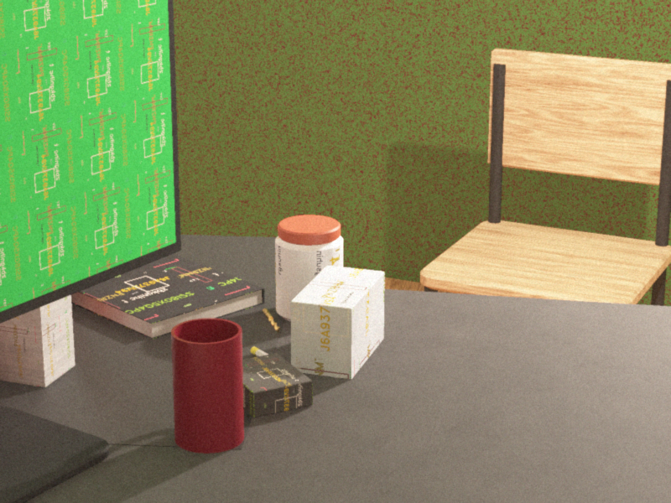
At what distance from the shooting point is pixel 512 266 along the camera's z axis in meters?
3.225

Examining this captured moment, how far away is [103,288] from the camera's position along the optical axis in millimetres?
1872

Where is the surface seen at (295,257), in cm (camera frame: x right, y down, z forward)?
(-4.6, 0.7, 178.7)

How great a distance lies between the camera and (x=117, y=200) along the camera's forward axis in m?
1.547

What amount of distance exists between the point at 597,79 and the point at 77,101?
2016 millimetres

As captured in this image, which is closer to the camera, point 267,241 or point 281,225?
point 281,225

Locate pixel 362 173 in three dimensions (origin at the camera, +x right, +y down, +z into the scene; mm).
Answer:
(78, -221, 4461)

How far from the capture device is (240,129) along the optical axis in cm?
459.3

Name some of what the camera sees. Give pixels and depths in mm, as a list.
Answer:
- box (273, 386): 1577 mm

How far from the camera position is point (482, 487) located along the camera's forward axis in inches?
56.31

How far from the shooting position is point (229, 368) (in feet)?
4.843

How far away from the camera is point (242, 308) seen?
1860 millimetres

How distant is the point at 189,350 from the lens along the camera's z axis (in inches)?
57.64

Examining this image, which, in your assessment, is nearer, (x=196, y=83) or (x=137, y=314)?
(x=137, y=314)

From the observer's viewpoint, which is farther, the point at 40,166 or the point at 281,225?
the point at 281,225

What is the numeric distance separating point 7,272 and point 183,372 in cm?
18.8

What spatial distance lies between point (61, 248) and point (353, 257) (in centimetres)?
307.8

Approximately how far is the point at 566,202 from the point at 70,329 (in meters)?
2.707
